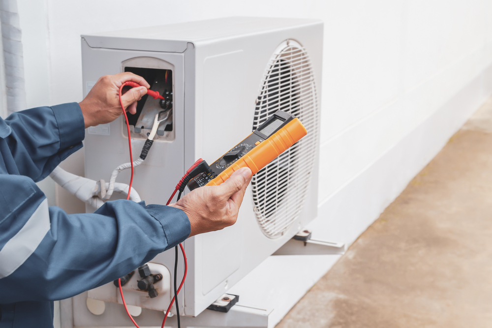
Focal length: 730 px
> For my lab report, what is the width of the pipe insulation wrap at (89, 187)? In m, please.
around 0.05 m
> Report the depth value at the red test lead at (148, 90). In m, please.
around 1.49 m
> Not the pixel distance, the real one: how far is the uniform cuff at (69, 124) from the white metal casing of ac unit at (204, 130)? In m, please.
around 0.29 m
